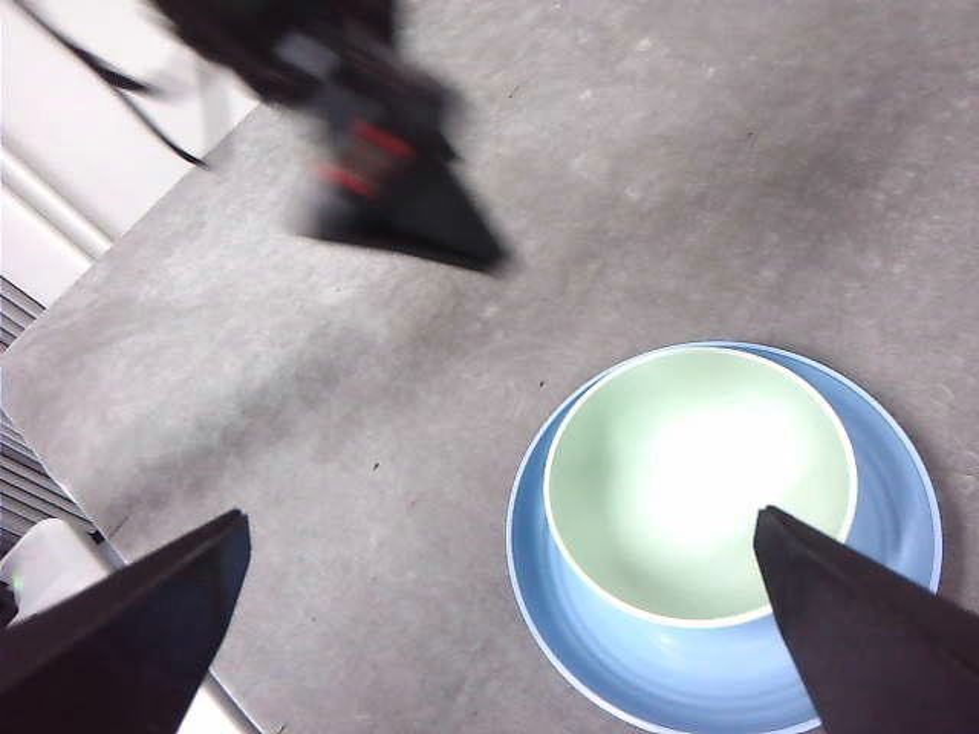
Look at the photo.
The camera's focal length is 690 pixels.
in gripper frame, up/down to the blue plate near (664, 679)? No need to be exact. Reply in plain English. That's 18 centimetres down, gripper frame.
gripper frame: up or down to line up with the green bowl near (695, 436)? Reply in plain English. It's down in the gripper's frame.
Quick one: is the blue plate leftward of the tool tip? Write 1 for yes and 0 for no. 0
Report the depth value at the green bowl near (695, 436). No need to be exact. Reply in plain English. 37 centimetres.
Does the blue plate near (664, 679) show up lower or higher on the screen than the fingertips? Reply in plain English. The blue plate near (664, 679) is lower in the 2D image.
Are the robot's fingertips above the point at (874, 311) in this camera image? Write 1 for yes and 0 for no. 0.
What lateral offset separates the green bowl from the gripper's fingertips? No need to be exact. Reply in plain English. About 10 centimetres right, I think.
